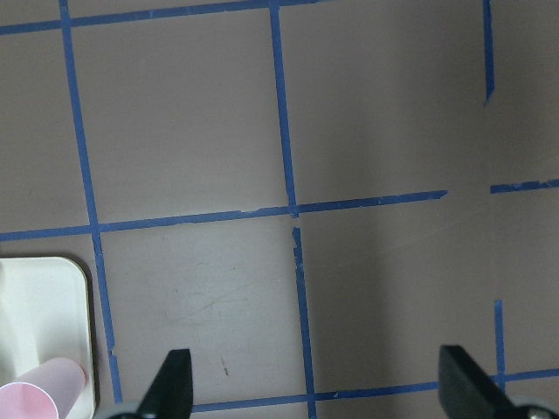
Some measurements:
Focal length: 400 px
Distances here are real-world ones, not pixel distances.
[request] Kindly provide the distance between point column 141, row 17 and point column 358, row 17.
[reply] approx. 249 mm
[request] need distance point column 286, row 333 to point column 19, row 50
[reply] approx. 461 mm
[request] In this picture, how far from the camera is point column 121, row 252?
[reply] approx. 492 mm
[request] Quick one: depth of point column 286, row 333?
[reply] approx. 503 mm
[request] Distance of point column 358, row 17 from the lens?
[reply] approx. 467 mm
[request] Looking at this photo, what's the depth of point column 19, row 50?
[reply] approx. 467 mm
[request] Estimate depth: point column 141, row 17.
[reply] approx. 464 mm
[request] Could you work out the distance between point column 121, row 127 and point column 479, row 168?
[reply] approx. 428 mm
